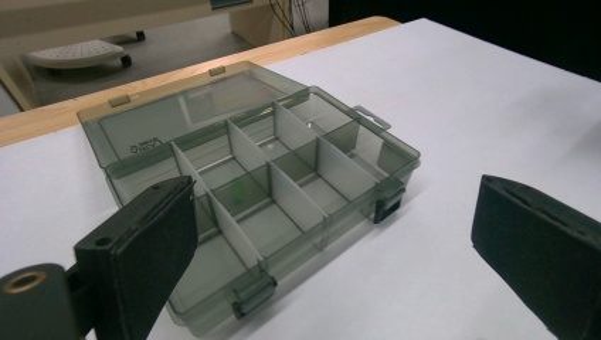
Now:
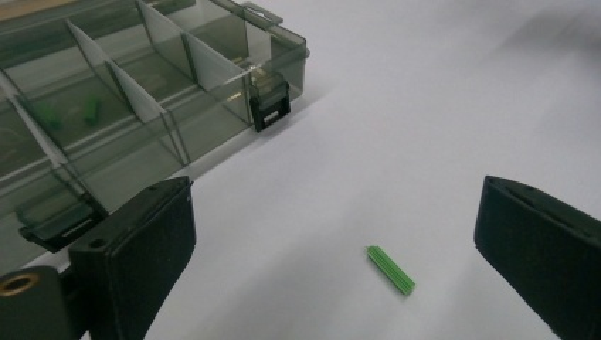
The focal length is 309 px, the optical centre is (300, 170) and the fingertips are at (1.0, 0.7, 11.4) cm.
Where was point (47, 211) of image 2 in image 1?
[251, 292]
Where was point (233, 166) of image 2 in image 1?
[358, 253]
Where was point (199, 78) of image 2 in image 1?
[320, 169]
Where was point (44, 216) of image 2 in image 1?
[248, 295]
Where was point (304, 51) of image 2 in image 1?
[418, 162]
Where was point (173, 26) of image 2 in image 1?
[309, 130]
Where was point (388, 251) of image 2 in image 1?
out of view
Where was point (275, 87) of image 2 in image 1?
[396, 192]
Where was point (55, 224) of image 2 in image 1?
[254, 302]
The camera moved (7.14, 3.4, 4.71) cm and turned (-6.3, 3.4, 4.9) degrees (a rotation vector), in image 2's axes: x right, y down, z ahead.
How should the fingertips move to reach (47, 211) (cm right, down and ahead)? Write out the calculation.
Match in image 1: (251, 292)
Lens distortion: small
Corrected for the turn = (251, 292) rotated by (6.3, -3.4, -4.9) degrees = (243, 260)
Parallax in x = 243 - 47 = 196 px
Pixels from centre = 243 - 300 = -57 px
Depth = (focal length × move right - pixels from centre × move ahead) / parallax = (309 × 7.14 - (-57) × 4.71) / 196 = (2206.26 - (-268.47)) / 196 = 2474.73 / 196 = 12.6 cm
Right of the camera ≈ -10.5 cm
Down from the camera ≈ 1.7 cm
Offset = (right, down, depth) - fingertips = (-10.5, 1.7, 12.6) - (1.0, 0.7, 11.4) = (-11.5, 1.0, 1.2) cm
Between the fingers? no
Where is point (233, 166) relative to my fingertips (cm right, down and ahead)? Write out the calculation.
Match in image 1: (358, 253)
Lens distortion: small
Corrected for the turn = (358, 253) rotated by (6.3, -3.4, -4.9) degrees = (343, 213)
Parallax in x = 343 - 233 = 110 px
Pixels from centre = 343 - 300 = 43 px
Depth = (focal length × move right - pixels from centre × move ahead) / parallax = (309 × 7.14 - 43 × 4.71) / 110 = (2206.26 - 202.53) / 110 = 2003.73 / 110 = 18.2 cm
Right of the camera = (x - centre x) × depth / focal length = (233 - 300) × 18.2 / 309 = -3.9 cm
Down from the camera = (y - centre y) × depth / focal length = (166 - 170) × 18.2 / 309 = -0.2 cm
Offset = (right, down, depth) - fingertips = (-3.9, -0.2, 18.2) - (1.0, 0.7, 11.4) = (-4.9, -0.9, 6.8) cm
Between the fingers? no
